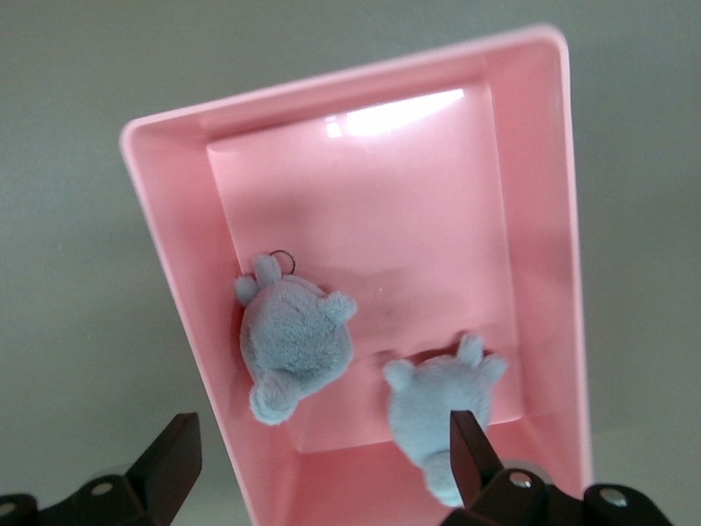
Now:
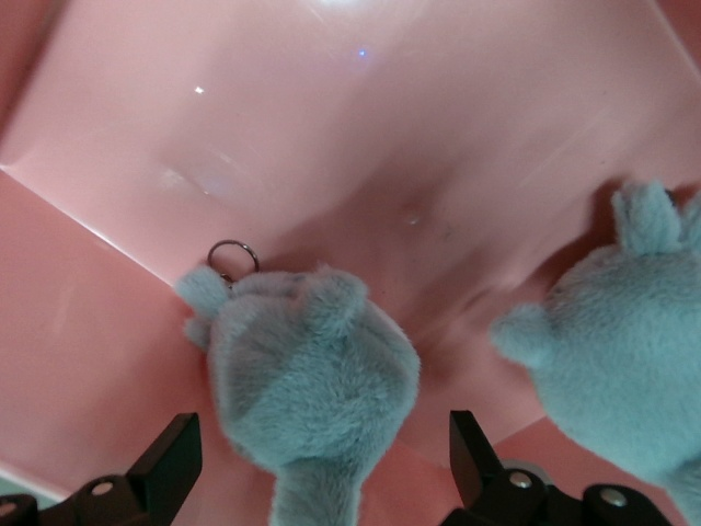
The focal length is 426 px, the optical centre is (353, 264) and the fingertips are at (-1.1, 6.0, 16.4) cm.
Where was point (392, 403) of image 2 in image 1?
[336, 367]
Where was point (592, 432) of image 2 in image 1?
[407, 428]
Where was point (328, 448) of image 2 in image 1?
[299, 370]
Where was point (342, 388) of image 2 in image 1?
[323, 346]
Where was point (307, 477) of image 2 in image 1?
[284, 377]
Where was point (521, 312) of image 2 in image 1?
[405, 363]
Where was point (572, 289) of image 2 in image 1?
[429, 364]
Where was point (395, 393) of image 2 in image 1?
[340, 363]
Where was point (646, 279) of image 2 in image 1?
[459, 372]
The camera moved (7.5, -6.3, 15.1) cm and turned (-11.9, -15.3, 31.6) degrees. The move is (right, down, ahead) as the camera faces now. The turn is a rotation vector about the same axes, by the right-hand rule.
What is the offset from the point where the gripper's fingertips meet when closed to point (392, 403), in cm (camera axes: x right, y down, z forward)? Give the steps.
Match in image 1: (336, 367)
Lens distortion: small
Corrected for the turn = (336, 367) rotated by (11.9, 15.3, -31.6) degrees = (479, 245)
Disparity in y = 245 - 403 = -158 px
Pixels from centre = 245 - 264 = -19 px
Depth = (focal length * move down - pixels from centre * move ahead) / disparity = (426 * (-6.3) - (-19) * 15.1) / (-158) = (-2683.8 - (-286.9)) / (-158) = -2396.9 / (-158) = 15.2 cm
Right of the camera = (x - centre x) * depth / focal length = (392 - 353) * 15.2 / 426 = 1.4 cm
Down from the camera = (y - centre y) * depth / focal length = (403 - 264) * 15.2 / 426 = 5.0 cm
Offset = (right, down, depth) - fingertips = (1.4, 5.0, 15.2) - (-1.1, 6.0, 16.4) = (2.5, -1.0, -1.2) cm
Would the fingertips close on that exact spot? maybe
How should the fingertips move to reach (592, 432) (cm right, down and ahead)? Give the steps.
Match in image 1: (407, 428)
Lens distortion: small
Corrected for the turn = (407, 428) rotated by (11.9, 15.3, -31.6) degrees = (579, 261)
Disparity in y = 261 - 432 = -171 px
Pixels from centre = 261 - 264 = -3 px
Depth = (focal length * move down - pixels from centre * move ahead) / disparity = (426 * (-6.3) - (-3) * 15.1) / (-171) = (-2683.8 - (-45.3)) / (-171) = -2638.5 / (-171) = 15.4 cm
Right of the camera: about 8.8 cm
Down from the camera: about 6.1 cm
Offset = (right, down, depth) - fingertips = (8.8, 6.1, 15.4) - (-1.1, 6.0, 16.4) = (9.9, 0.1, -1.0) cm
Would the fingertips close on that exact spot? no
